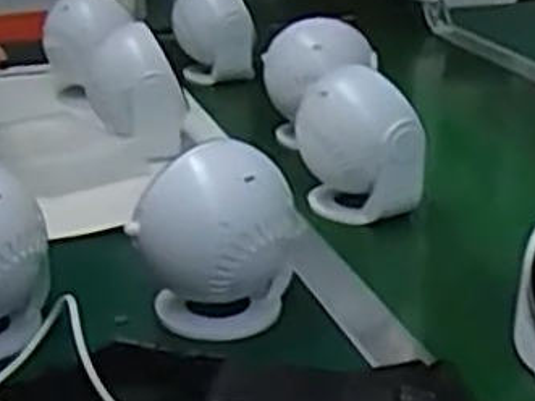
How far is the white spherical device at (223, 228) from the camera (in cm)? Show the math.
Opposite edges: (211, 139), (211, 342)
Physical size ≈ 13.5 cm
Apparent size = 342 - 139 = 203 px
Focal length ≈ 1020 px
Depth = focal length * physical size / apparent size = 1020 * 13.5 / 203 = 67.8 cm
